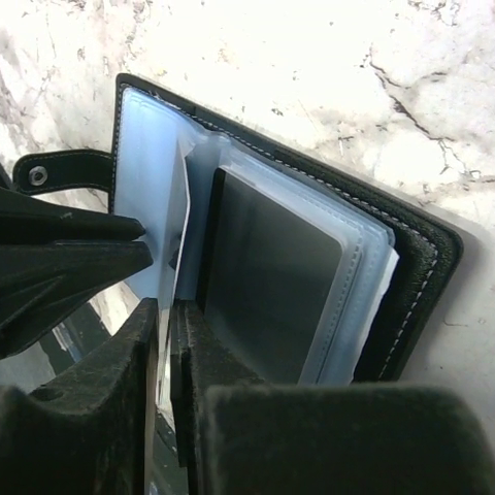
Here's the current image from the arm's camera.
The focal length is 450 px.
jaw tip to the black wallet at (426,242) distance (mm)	80
